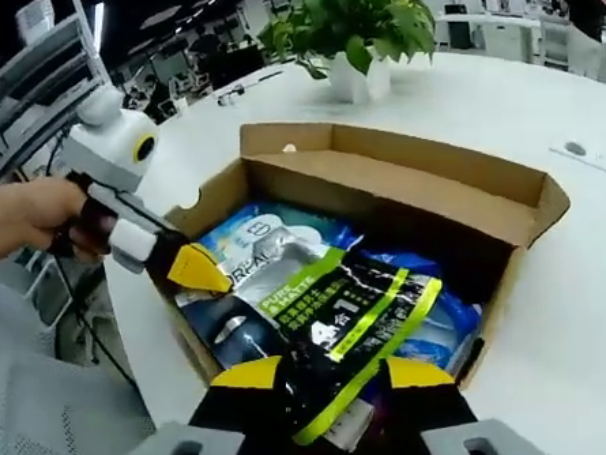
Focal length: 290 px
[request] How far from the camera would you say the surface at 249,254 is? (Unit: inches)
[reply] 10.0 in
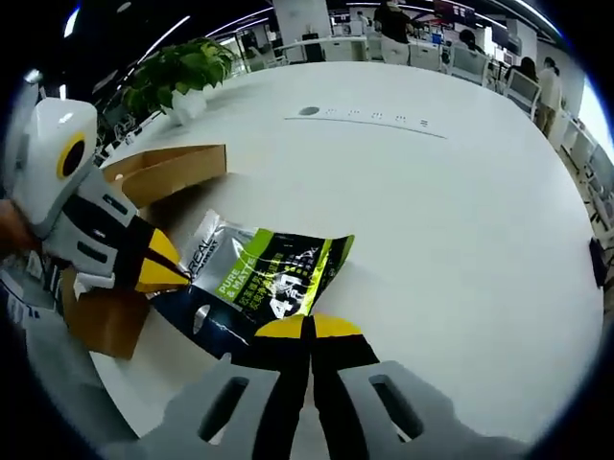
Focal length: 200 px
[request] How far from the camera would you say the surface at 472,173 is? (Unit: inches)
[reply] 7.7 in
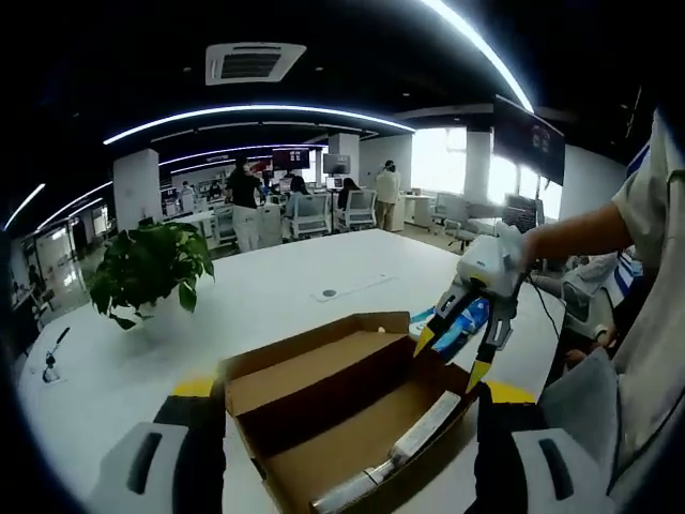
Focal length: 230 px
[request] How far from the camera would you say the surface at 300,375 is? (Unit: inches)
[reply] 12.0 in
